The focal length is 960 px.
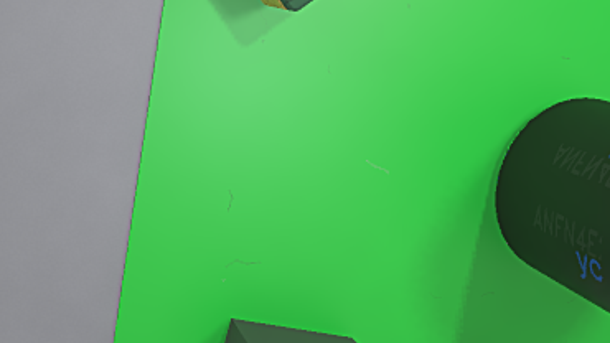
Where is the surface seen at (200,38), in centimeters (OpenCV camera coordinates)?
(-3.6, -4.5, 33.1)

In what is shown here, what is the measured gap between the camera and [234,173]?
0.345 m

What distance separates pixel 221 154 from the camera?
342mm

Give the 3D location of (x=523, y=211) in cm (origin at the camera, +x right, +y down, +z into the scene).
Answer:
(8.2, 1.5, 35.4)

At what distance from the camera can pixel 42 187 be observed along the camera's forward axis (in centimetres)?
32.8

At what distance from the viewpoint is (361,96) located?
35.4 centimetres

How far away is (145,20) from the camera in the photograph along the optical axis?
32.6cm

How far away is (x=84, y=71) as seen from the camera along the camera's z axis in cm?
32.4

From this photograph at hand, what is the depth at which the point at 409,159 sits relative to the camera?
365 millimetres

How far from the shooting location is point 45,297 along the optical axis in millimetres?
336

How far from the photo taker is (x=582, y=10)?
374 mm

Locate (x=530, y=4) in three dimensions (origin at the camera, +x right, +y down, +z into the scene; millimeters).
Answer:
(87, -65, 366)
